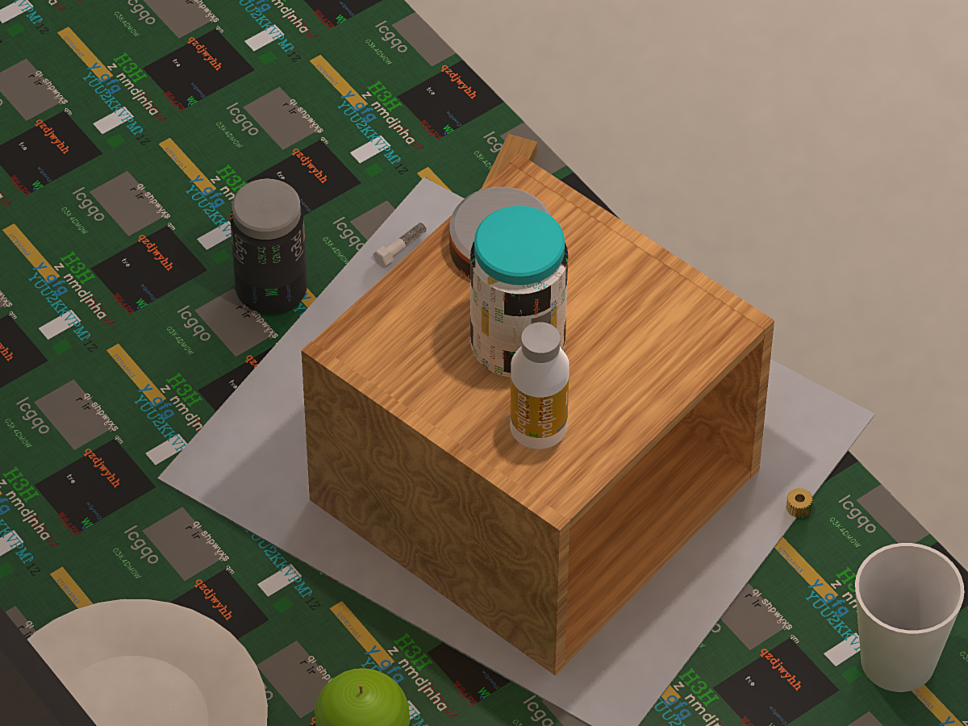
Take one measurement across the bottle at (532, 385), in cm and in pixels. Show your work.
Real span: about 4.5 cm
Opposite edges: (510, 385), (567, 386)
Span in the image = sqrt((567 - 510)^2 + (386 - 385)^2) = 57 px
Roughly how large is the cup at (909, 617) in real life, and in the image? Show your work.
Real span: about 12.7 cm
Opposite edges: (909, 543), (909, 690)
Span in the image = 690 - 543 = 147 px
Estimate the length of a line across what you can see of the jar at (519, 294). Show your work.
Real span: about 11.5 cm
Opposite edges: (519, 206), (519, 348)
Span in the image = 348 - 206 = 142 px
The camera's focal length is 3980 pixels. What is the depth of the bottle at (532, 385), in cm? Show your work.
Distance = focal length * real span / span in the image = 3980 * 4.5 / 57 = 314.2 cm
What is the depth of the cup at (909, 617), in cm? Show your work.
Distance = focal length * real span / span in the image = 3980 * 12.7 / 147 = 343.9 cm
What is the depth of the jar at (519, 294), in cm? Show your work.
Distance = focal length * real span / span in the image = 3980 * 11.5 / 142 = 322.3 cm
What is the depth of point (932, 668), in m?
3.262
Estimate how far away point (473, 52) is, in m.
4.620
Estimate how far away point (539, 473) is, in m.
3.148
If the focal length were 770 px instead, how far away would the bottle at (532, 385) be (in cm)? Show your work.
Distance = focal length * real span / span in the image = 770 * 4.5 / 57 = 60.8 cm
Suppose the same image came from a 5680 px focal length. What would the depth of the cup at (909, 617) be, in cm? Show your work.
Distance = focal length * real span / span in the image = 5680 * 12.7 / 147 = 490.7 cm
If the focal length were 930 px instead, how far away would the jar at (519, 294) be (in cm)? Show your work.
Distance = focal length * real span / span in the image = 930 * 11.5 / 142 = 75.3 cm
